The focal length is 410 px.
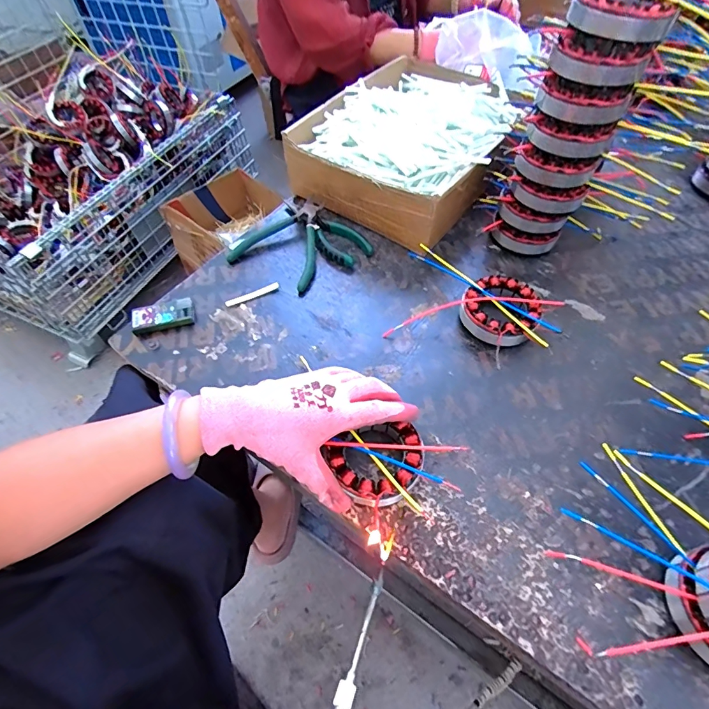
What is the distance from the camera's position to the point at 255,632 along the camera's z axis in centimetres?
78.9

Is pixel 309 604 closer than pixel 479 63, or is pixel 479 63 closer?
pixel 479 63

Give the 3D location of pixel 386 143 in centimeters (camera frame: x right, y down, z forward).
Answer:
(4.1, -27.2, 53.3)

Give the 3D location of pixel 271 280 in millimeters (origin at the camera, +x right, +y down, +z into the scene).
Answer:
(-104, -92, 520)

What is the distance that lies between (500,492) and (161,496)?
0.290 metres

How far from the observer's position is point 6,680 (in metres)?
0.305

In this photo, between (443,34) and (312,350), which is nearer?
(312,350)

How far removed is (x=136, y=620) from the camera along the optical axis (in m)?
0.346

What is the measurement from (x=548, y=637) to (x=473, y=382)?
0.739 ft

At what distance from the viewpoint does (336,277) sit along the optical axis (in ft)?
1.725

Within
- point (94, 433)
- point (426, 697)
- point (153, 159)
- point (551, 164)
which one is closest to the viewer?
point (94, 433)

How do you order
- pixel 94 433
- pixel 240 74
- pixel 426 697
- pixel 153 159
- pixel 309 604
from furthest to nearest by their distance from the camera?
pixel 240 74
pixel 153 159
pixel 309 604
pixel 426 697
pixel 94 433

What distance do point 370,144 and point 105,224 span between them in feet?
2.695

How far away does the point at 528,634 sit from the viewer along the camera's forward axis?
1.030 feet

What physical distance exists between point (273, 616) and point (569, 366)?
2.383 ft

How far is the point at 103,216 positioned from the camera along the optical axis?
3.367ft

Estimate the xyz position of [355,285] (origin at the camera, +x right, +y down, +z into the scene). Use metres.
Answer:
(0.001, -0.086, 0.521)

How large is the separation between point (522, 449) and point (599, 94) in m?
0.345

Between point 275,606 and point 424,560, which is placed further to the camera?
point 275,606

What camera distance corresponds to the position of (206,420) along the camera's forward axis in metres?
0.310

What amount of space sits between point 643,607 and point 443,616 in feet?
1.345

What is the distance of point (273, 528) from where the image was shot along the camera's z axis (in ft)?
2.293

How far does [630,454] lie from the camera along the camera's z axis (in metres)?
0.387
